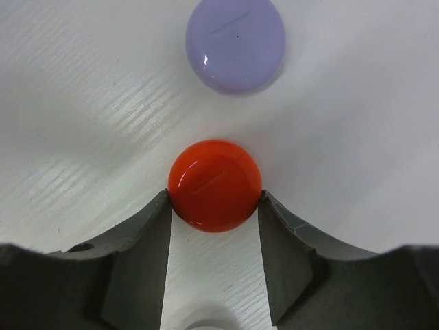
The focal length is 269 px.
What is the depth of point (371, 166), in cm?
15.4
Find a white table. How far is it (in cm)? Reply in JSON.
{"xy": [357, 137], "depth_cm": 15.1}
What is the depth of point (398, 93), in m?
0.149
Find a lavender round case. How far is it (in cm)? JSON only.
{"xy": [235, 42], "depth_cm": 12.2}
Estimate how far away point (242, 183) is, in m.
0.132
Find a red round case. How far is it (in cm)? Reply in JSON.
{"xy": [214, 183], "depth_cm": 13.1}
